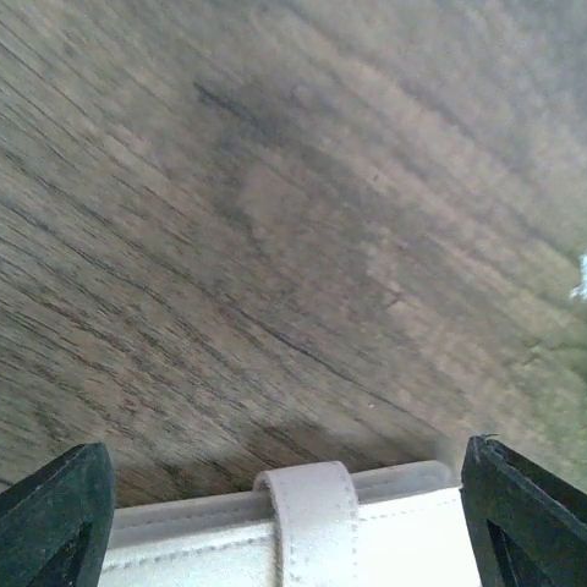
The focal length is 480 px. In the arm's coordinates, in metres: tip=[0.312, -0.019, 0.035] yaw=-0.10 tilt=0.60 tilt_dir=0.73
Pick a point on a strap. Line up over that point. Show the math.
Strap: at (313, 495)
Going straight down, the gripper lands at: (240, 434)
Gap right in the image ≈ 0.013 m
Gap up in the image ≈ -0.013 m
Image right, in the arm's axes = (cos(yaw), sin(yaw)) = (cos(-0.10), sin(-0.10)) = (0.995, -0.100)
Image up, in the arm's axes = (-sin(yaw), cos(yaw)) = (0.100, 0.995)
Move = gap right · image right + gap up · image up = 0.013 · (0.995, -0.100) + (-0.013) · (0.100, 0.995) = (0.012, -0.014) m
New position = tip + move = (0.312, -0.019) + (0.012, -0.014) = (0.324, -0.033) m
Length of the move = √(0.012² + (-0.014)²) = 0.018 m
Lined up to begin with (within 0.02 m)? 0.018 < 0.02, so yes
